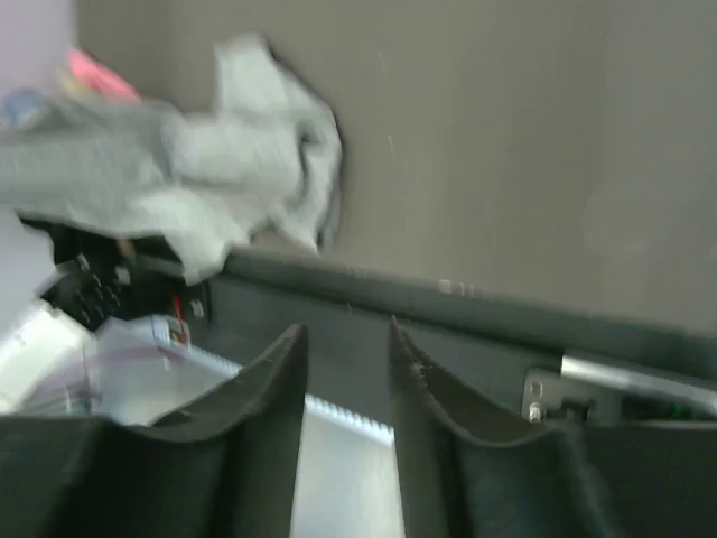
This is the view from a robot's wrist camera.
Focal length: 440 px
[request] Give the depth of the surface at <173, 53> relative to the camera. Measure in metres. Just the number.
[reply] 0.56
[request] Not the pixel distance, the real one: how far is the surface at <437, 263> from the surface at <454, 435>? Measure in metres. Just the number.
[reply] 0.33
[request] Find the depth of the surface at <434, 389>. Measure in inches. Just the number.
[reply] 4
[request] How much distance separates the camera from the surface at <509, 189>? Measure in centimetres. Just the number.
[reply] 34
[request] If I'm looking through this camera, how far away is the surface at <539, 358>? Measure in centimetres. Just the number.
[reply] 35
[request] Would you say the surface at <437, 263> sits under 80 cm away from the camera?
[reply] Yes.
